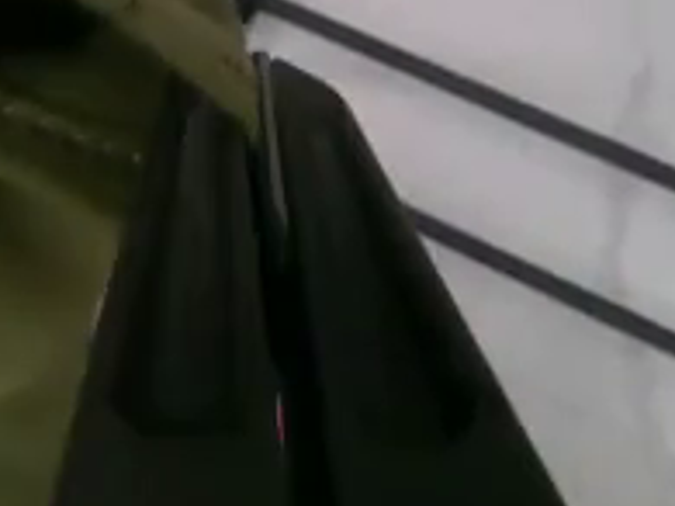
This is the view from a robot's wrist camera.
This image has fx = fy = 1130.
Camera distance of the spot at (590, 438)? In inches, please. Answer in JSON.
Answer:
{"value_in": 39.3}
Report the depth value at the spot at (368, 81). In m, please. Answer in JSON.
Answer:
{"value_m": 1.099}
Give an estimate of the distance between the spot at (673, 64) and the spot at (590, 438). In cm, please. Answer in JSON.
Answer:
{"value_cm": 36.8}
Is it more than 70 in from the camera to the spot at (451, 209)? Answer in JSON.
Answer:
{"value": false}
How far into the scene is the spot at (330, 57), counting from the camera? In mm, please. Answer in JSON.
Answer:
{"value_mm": 1103}
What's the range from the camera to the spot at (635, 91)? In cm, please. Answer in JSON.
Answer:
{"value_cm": 110.4}
